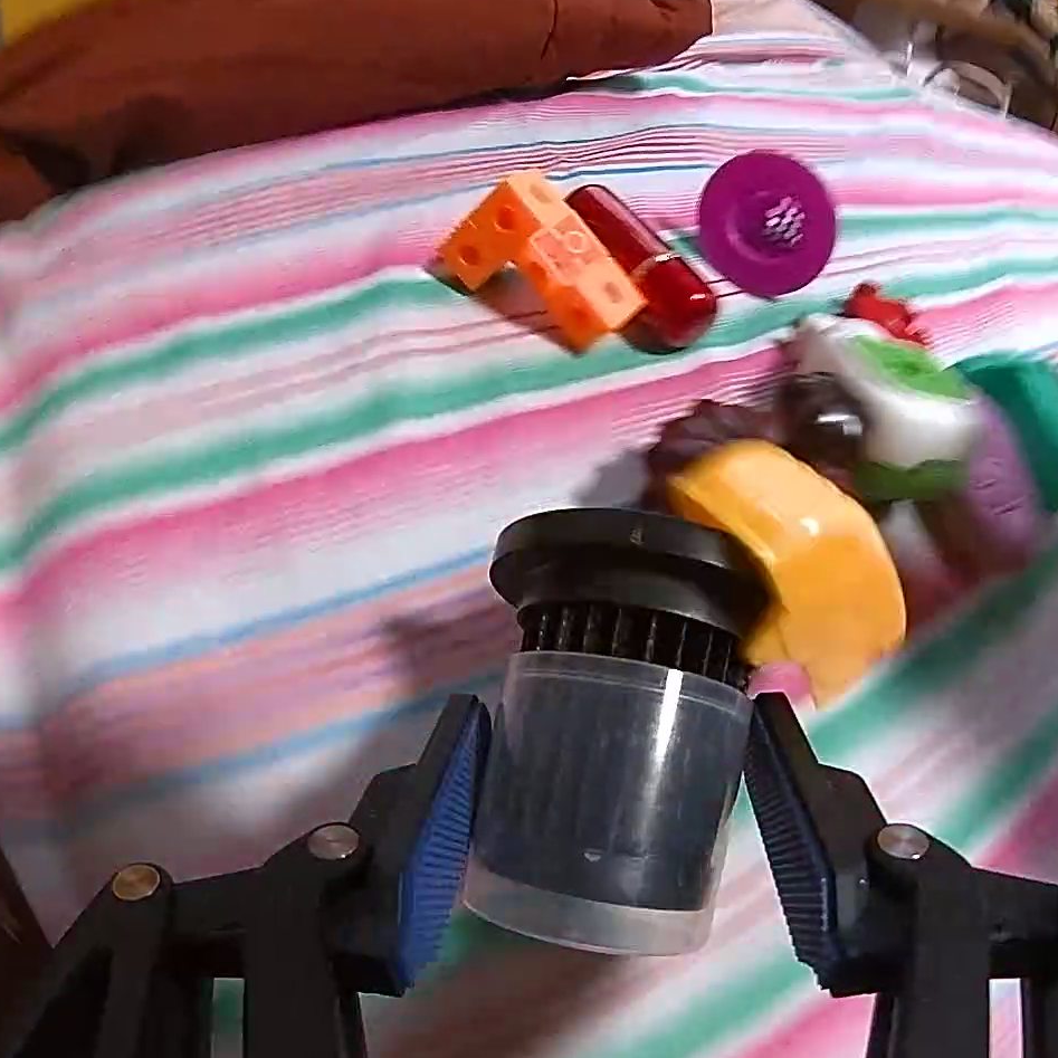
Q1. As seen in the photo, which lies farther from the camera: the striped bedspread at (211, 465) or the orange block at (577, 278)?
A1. the orange block

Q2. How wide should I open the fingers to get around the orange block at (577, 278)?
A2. 2.6 cm

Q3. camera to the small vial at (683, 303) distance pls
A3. 21.8 cm

